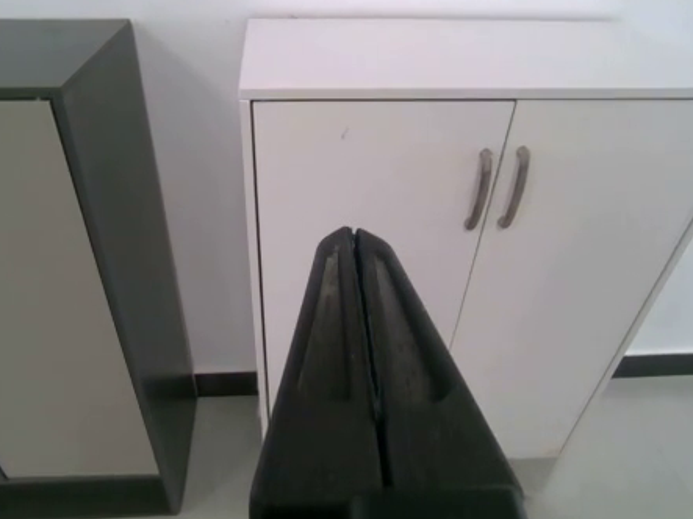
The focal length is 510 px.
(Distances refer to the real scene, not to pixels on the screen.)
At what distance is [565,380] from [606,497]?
416 millimetres

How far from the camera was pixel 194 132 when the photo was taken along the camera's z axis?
771 mm

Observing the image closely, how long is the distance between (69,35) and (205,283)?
0.481 m

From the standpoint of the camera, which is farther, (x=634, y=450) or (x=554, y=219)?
(x=634, y=450)

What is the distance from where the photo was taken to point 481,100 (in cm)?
49.7

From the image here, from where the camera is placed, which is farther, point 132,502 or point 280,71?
point 132,502

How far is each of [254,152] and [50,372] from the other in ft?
1.373

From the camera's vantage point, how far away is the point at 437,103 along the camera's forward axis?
1.609ft

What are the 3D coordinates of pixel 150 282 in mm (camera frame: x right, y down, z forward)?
(-290, 33, 744)

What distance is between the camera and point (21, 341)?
610mm

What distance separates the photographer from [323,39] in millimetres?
610

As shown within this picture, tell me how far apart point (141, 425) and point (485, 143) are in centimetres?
60.7

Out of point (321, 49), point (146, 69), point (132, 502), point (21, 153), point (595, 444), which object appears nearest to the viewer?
point (21, 153)

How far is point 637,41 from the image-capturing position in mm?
652

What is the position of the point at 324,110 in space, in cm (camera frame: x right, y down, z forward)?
(-2.2, -13.7, 47.9)

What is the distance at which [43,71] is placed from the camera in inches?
18.65

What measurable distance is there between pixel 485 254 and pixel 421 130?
181 mm

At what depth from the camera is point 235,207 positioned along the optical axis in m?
0.854

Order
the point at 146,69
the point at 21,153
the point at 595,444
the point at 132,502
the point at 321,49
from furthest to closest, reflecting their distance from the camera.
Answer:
the point at 595,444
the point at 132,502
the point at 146,69
the point at 321,49
the point at 21,153

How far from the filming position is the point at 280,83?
469 millimetres

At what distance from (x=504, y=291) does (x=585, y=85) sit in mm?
253

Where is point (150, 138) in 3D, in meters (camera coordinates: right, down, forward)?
(-0.295, -0.182, 0.761)

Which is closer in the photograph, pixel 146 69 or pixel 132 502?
pixel 146 69
